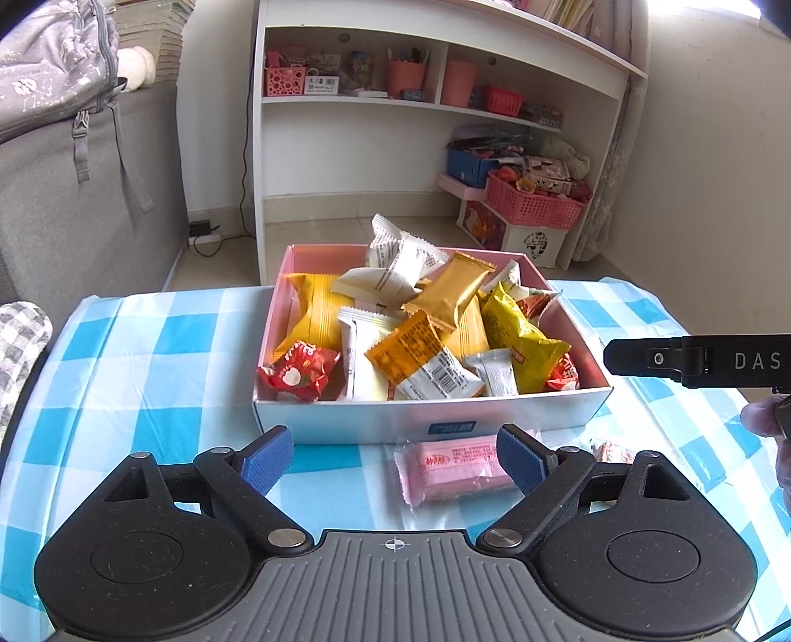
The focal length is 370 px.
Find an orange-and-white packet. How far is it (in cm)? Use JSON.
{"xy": [413, 357], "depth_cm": 24.9}
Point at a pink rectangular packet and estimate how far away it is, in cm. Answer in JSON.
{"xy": [435, 471], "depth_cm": 21.1}
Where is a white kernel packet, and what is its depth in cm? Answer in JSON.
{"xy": [364, 328], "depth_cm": 25.8}
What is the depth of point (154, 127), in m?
0.590
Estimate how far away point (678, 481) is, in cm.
6.7
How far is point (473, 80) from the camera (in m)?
0.882
